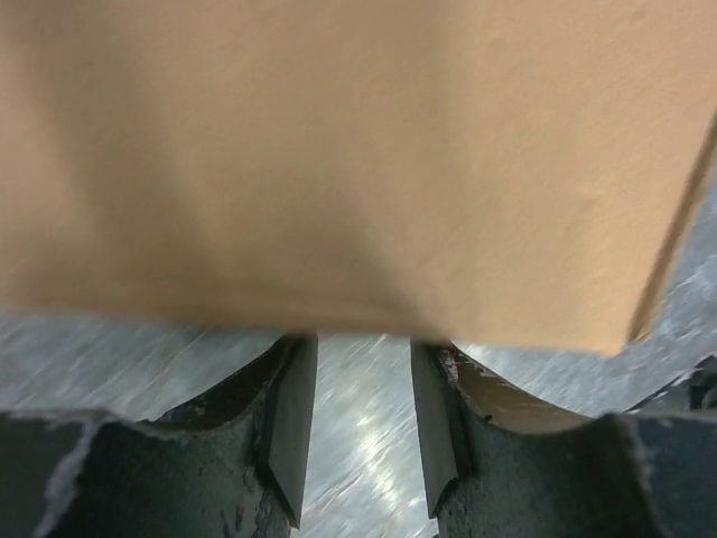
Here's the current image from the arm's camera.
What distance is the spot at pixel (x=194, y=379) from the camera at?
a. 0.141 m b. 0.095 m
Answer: a
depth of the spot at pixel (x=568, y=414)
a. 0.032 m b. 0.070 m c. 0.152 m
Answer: b
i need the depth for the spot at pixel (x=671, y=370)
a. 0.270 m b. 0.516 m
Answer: a
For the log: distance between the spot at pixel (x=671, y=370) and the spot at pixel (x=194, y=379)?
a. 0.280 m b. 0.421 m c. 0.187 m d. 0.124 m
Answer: a
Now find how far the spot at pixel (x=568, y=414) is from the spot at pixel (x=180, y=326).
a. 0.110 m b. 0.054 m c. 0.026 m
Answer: a
